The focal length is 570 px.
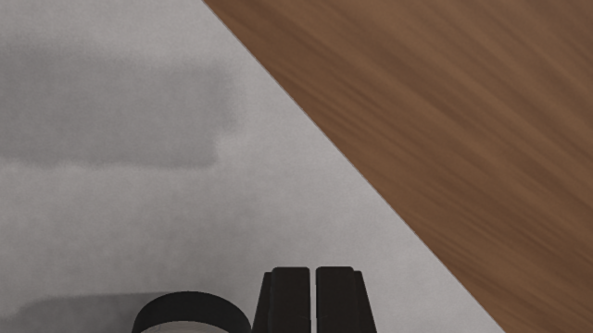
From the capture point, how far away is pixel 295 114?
177 millimetres

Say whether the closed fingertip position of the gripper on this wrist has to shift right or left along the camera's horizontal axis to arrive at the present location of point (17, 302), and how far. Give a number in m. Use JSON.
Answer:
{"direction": "left", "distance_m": 0.111}

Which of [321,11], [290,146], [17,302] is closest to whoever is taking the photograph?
[321,11]

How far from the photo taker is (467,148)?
0.19 m

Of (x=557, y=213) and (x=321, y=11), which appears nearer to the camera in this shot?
(x=321, y=11)

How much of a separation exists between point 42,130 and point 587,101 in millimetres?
172

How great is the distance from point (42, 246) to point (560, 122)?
0.18 metres

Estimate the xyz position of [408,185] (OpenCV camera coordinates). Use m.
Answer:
(0.038, 0.007, 0.195)

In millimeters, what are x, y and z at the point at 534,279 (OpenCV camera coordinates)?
(93, 44, 221)

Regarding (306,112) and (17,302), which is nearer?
(306,112)

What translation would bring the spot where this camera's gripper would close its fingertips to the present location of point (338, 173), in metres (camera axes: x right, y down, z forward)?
(0.011, -0.028, 0.071)

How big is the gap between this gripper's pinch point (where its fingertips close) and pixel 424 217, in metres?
0.10

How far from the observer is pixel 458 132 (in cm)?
18.5

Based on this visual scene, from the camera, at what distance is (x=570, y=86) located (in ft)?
0.58

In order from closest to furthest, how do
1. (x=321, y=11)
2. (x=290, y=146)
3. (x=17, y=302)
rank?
(x=321, y=11) < (x=290, y=146) < (x=17, y=302)

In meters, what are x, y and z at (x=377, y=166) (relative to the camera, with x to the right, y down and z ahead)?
(0.027, 0.000, 0.191)

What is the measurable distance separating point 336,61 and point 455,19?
36 millimetres

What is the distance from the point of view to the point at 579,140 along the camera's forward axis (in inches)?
7.38

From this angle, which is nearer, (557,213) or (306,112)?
(306,112)

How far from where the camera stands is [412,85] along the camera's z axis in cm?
17.5

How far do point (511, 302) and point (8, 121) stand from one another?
0.20m

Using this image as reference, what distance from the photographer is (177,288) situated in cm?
21.6

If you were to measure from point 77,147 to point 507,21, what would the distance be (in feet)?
0.45

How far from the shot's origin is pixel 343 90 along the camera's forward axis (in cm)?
17.5

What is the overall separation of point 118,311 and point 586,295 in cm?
18.6

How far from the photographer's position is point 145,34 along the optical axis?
0.16m
